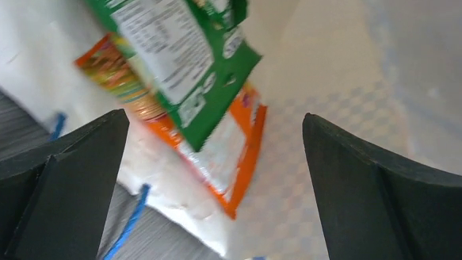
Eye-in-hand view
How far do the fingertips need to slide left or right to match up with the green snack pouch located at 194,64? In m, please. 0.014m to the left
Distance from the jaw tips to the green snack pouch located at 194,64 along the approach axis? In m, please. 0.064m
